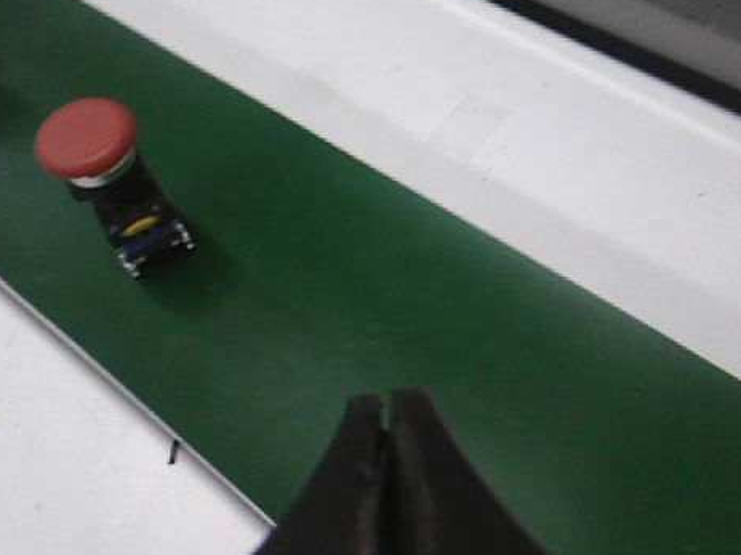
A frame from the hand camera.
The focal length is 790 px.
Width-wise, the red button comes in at 3.6 cm.
